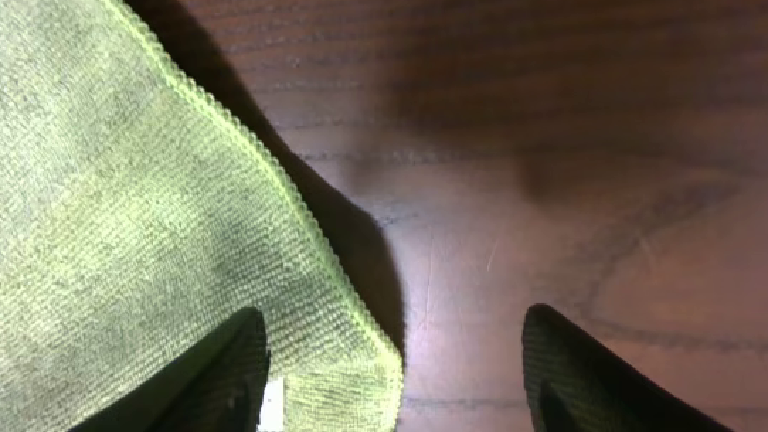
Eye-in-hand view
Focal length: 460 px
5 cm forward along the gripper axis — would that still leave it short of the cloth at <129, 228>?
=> No.
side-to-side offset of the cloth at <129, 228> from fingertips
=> Around 2.9 in left.
